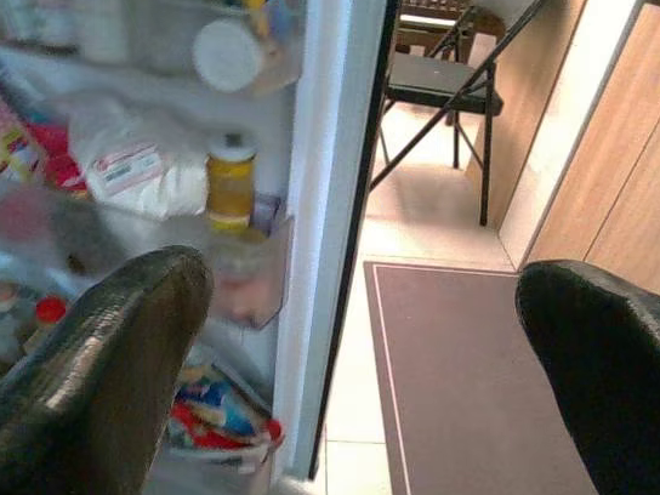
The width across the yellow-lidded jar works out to 3.7 centimetres.
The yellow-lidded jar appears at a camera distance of 40.9 centimetres.
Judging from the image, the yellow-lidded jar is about 8.4 centimetres long.
